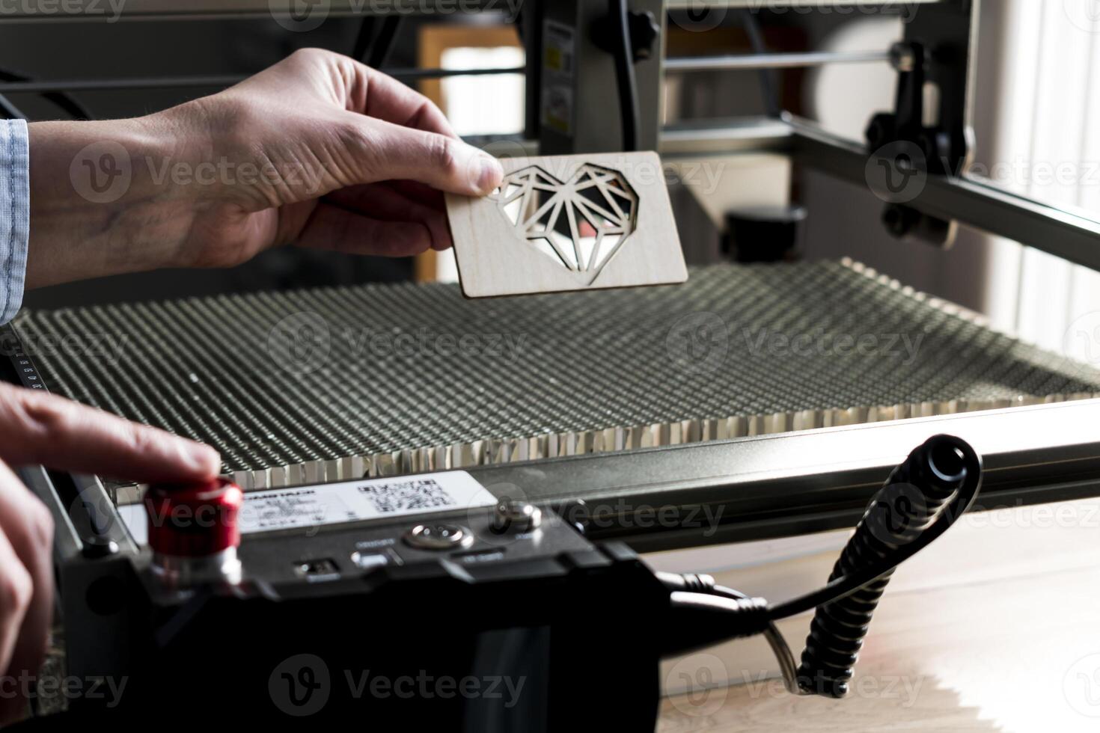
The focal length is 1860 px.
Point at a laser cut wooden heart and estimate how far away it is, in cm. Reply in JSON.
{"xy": [569, 227], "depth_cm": 76.9}
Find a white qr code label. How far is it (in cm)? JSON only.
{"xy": [346, 503], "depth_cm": 61.0}
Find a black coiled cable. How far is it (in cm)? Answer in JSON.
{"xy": [877, 547], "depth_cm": 61.1}
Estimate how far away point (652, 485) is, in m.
0.64
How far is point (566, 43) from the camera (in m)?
0.98
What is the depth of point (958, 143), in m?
1.04
